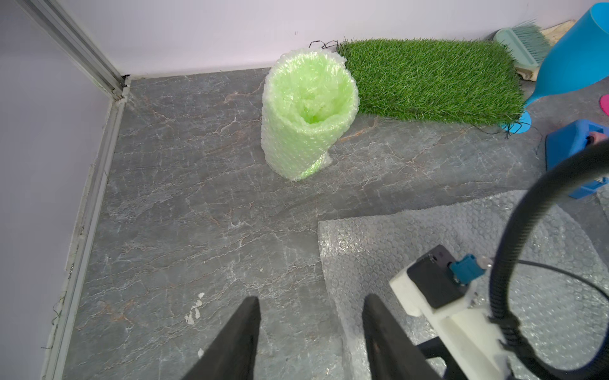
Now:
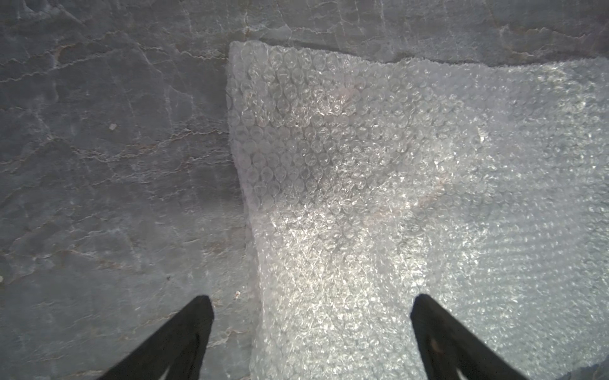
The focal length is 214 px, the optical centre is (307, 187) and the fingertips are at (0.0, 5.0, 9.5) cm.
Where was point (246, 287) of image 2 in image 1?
[332, 364]
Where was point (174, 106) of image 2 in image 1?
[288, 255]
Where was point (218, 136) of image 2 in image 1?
[309, 267]
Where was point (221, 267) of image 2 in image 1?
[316, 350]
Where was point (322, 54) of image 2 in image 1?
[358, 218]
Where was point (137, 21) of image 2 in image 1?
[272, 221]
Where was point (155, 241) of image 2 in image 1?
[280, 334]
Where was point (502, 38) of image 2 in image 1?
[447, 191]
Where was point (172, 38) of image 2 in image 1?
[286, 225]
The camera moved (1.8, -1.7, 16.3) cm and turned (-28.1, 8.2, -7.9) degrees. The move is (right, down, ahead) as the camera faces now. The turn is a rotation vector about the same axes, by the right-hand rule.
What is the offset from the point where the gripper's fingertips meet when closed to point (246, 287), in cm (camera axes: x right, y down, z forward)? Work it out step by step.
In image 1: (332, 364)
Lens distortion: small, but non-square pixels can throw off triangulation
Depth by eye ≈ 17.1 cm
Right of the camera ≈ -4.9 cm
Down from the camera ≈ 7.5 cm
Offset = (right, down, depth) − fingertips = (-4.9, 7.5, 17.1) − (0.0, 5.0, 9.5) = (-4.9, 2.5, 7.6) cm
Would the fingertips close on that exact spot? no
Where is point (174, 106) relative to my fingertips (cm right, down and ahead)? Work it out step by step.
In image 1: (288, 255)
Lens distortion: small
With the camera's turn undone = (288, 255) rotated by (28.1, -8.2, 7.9) degrees = (255, 142)
Disparity in x = 255 − 174 = 81 px
Pixels from centre = 255 − 307 = -52 px
Depth = (focal length × move right − pixels from centre × move ahead) / disparity = (214 × 1.8 − (-52) × 16.3) / 81 = (385.2 − (-847.6)) / 81 = 1232.8 / 81 = 15.2 cm
Right of the camera ≈ -9.5 cm
Down from the camera ≈ -5.4 cm
Offset = (right, down, depth) − fingertips = (-9.5, -5.4, 15.2) − (0.0, 5.0, 9.5) = (-9.5, -10.4, 5.7) cm
Would the fingertips close on that exact spot? no
